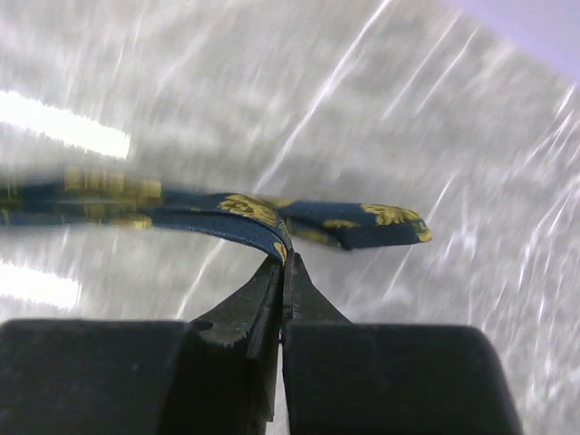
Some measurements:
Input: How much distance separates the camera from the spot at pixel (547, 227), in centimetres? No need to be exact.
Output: 28
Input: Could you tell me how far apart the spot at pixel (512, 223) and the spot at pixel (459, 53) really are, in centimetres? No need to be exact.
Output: 13
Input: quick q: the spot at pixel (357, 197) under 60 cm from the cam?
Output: Yes.
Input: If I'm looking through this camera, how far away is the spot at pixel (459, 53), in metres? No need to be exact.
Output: 0.24
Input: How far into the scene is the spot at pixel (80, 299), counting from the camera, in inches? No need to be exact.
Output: 8
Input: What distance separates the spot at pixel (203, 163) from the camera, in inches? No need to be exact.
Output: 8
